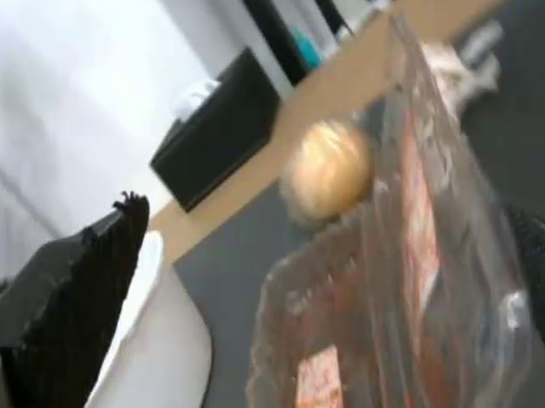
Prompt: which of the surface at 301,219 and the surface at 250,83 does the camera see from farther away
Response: surface at 250,83

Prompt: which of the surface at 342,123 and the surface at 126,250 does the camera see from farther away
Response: surface at 342,123

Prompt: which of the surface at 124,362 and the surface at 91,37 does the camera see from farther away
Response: surface at 91,37

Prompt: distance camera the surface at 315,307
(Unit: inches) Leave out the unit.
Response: 12.5

